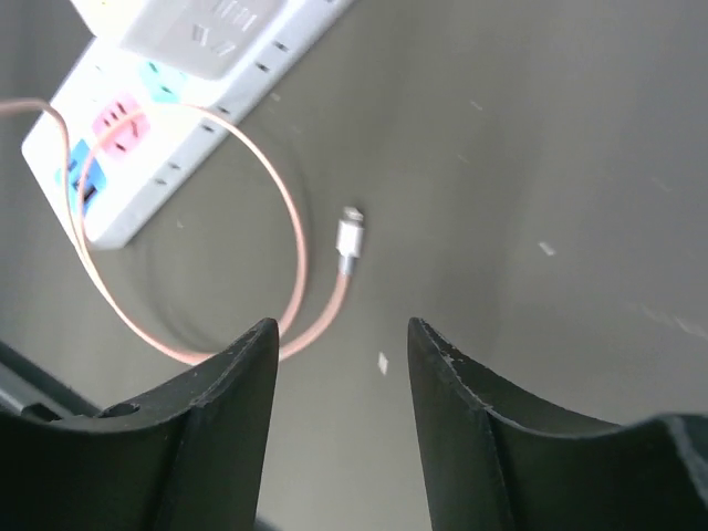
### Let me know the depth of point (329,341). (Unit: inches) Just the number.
8.6

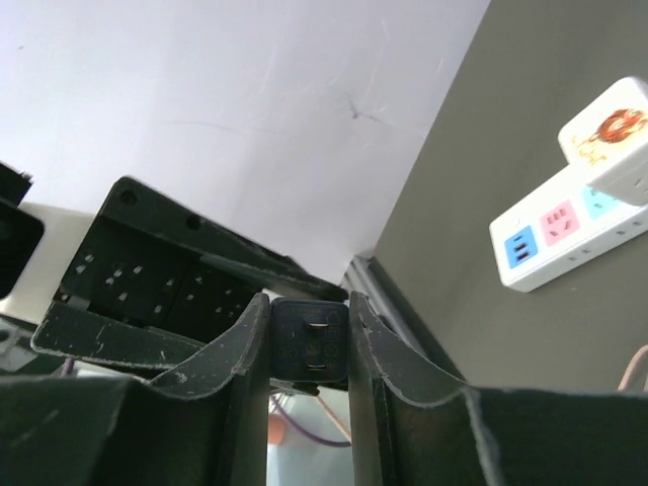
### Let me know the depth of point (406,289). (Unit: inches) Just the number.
23.8

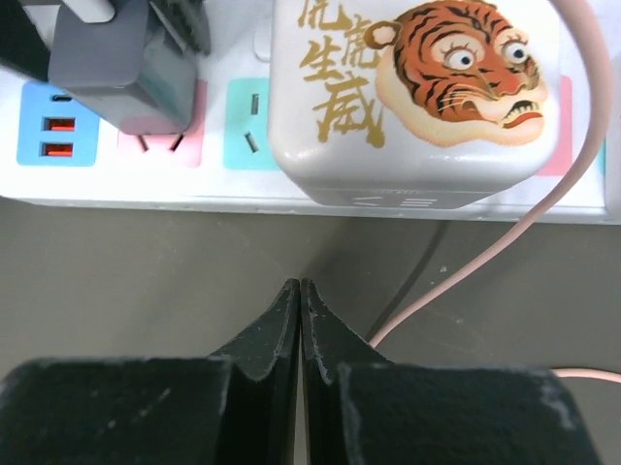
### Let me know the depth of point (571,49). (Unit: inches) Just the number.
4.9

